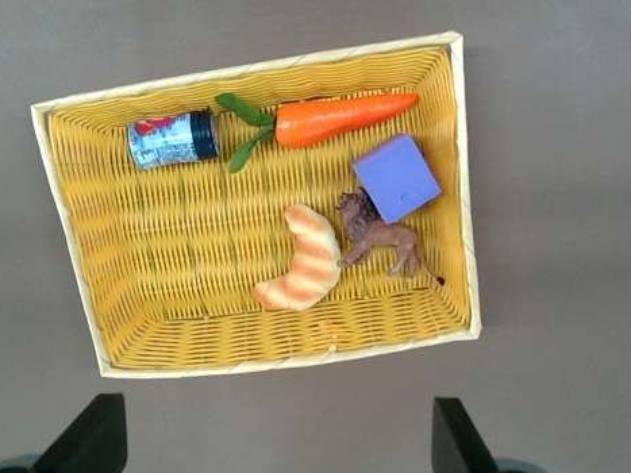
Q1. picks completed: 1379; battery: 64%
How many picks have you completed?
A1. I have completed 1379 picks.

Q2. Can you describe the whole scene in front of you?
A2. A rectangular yellow basket with a pale rim sits on a plain grey surface. Inside it are a carrot, a croissant-shaped item, a brown lion figure, a purple block and a small blue container with a dark lid. Two dark gripper fingers show at the bottom of the view.

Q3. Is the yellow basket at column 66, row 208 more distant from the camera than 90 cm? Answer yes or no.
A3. No

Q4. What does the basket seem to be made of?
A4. It seems to be made of woven wicker or a similar woven material.

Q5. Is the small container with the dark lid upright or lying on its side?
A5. Lying on its side.

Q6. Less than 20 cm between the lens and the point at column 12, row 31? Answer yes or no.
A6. No

